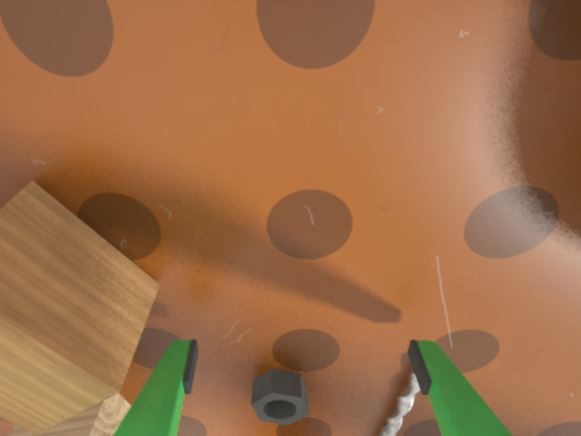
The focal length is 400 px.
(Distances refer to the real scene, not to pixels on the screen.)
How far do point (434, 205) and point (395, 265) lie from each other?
23 millimetres

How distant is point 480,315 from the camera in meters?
0.14

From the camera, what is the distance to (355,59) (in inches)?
3.49

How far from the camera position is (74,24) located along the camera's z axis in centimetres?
8.3

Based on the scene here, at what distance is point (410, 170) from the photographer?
104 mm

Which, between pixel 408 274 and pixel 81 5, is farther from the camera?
pixel 408 274

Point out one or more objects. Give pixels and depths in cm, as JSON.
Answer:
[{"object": "nut", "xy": [283, 390], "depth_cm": 14.4}, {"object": "block", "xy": [24, 316], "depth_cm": 8.3}]

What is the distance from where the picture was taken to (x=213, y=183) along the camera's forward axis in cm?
10.6

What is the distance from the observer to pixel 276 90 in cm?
9.2

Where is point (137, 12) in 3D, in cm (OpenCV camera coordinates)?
(-3.2, -4.4, 8.2)

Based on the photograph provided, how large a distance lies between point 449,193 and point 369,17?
50mm

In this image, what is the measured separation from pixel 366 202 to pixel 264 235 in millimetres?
30

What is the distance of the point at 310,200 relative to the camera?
0.11 m

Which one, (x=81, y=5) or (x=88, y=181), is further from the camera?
(x=88, y=181)

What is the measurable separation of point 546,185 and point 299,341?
0.09 meters

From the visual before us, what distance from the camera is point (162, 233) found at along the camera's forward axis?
11.5cm

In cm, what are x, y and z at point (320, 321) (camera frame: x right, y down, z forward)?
(1.0, 3.5, 13.6)
